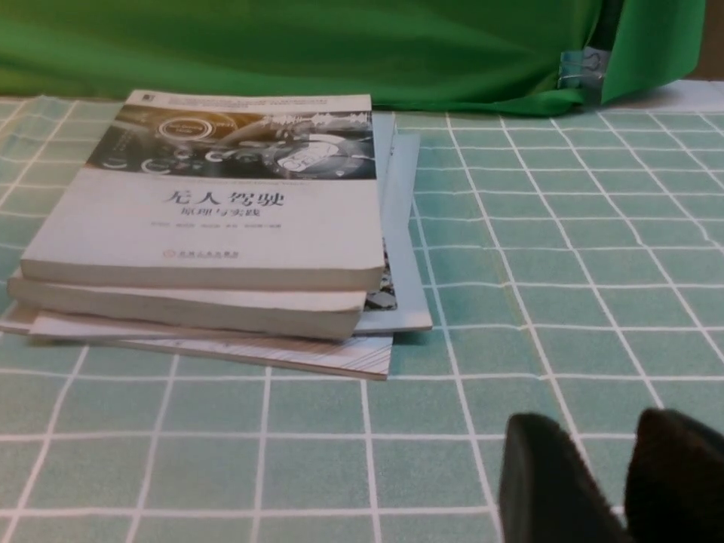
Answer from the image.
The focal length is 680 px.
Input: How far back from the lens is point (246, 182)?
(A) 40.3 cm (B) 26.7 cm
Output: (A) 40.3 cm
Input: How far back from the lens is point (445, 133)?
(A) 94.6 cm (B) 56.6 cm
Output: (B) 56.6 cm
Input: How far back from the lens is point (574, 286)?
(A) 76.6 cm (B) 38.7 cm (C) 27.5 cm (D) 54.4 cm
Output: (B) 38.7 cm
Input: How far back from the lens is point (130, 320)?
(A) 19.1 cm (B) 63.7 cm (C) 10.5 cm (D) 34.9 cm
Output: (D) 34.9 cm
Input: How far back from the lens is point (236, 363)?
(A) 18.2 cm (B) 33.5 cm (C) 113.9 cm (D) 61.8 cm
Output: (B) 33.5 cm
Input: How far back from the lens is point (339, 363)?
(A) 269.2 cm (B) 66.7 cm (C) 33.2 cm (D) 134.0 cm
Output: (C) 33.2 cm
